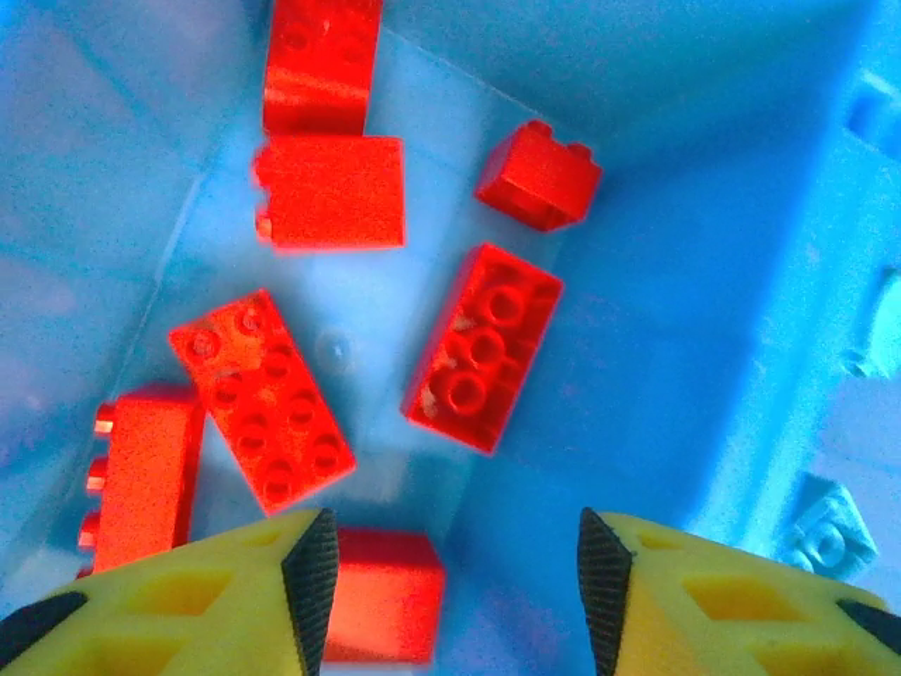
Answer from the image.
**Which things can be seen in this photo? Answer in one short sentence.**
Several red toy bricks in a blue bin, light blue toy bricks outside it, and two yellow and black gripper fingers.

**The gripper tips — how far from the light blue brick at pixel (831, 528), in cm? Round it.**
Around 17 cm

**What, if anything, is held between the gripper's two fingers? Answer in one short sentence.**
The gripper is open and holds nothing between its fingers.

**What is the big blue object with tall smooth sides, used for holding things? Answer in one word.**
Bin

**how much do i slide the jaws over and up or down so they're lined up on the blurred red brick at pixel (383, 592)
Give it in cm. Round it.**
Left by 2 cm, down by 7 cm

